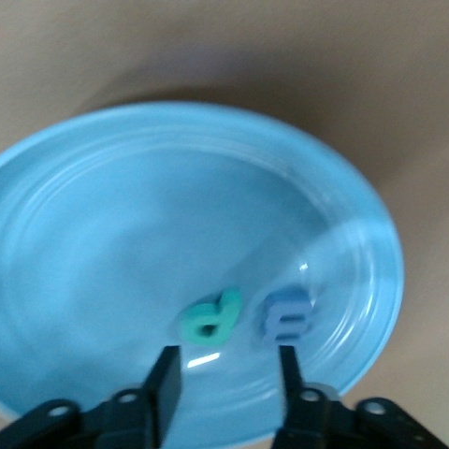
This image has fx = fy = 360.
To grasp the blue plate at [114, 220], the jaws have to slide left.
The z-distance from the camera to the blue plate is 15.0 cm.
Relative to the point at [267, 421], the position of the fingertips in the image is higher.
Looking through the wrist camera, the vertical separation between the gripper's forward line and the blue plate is 6.7 cm up.
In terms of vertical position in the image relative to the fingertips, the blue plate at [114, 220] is further up.
